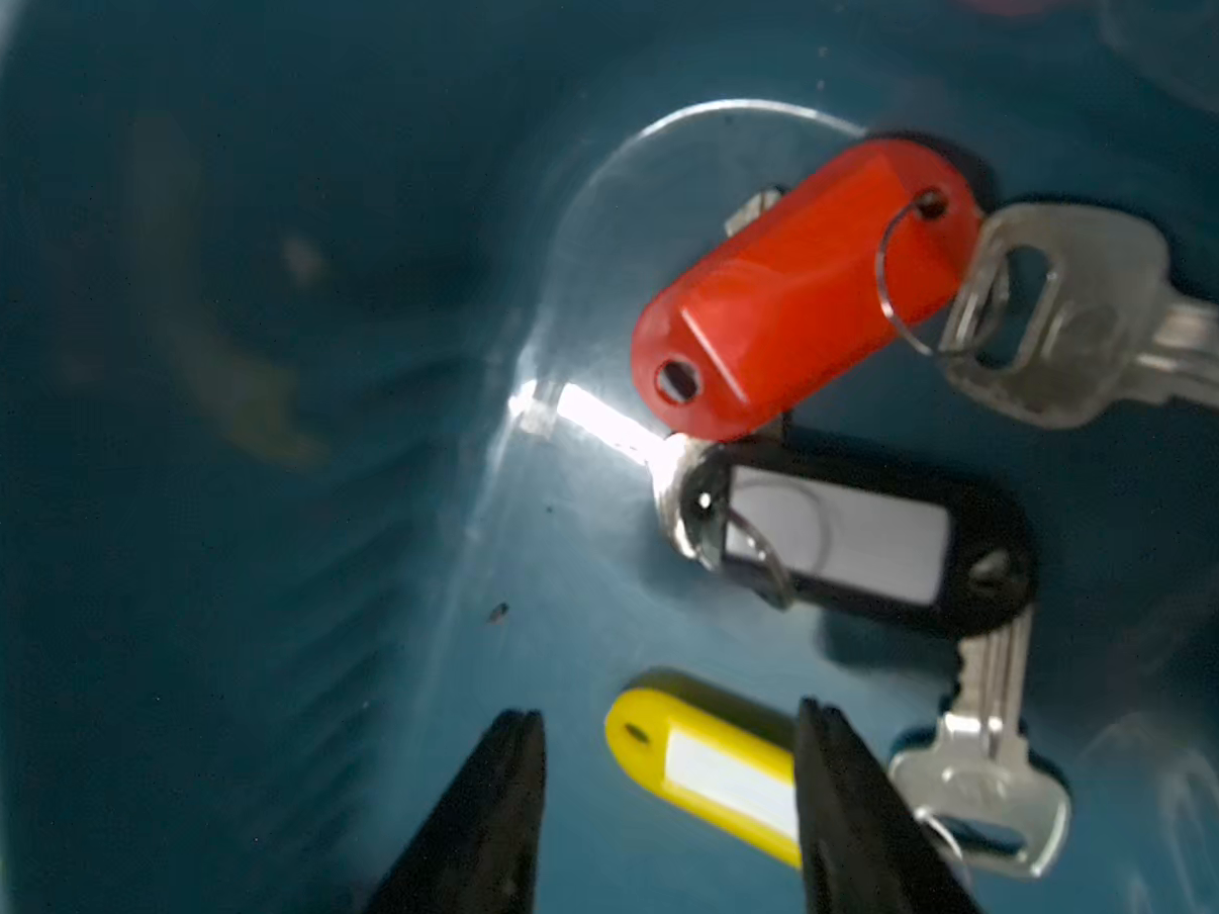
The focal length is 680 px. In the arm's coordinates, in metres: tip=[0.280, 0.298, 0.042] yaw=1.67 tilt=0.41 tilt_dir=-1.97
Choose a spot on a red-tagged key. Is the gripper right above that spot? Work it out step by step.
Red-tagged key: at (770, 320)
Where the gripper would land: (714, 665)
Error right in the image ≈ 0.009 m
Error up in the image ≈ 0.055 m
Image right, in the arm's axes = (cos(yaw), sin(yaw)) = (cos(1.67), sin(1.67)) = (-0.099, 0.995)
Image up, in the arm's axes = (-sin(yaw), cos(yaw)) = (-0.995, -0.099)
Move = error right × image right + error up × image up = 0.009 × (-0.099, 0.995) + 0.055 × (-0.995, -0.099) = (-0.056, 0.004) m
Target = tip + move = (0.280, 0.298) + (-0.056, 0.004) = (0.224, 0.302) m
Length of the move = √((-0.056)² + 0.004²) = 0.056 m
Lined up (within 0.02 m)? 0.056 ≥ 0.02, so no
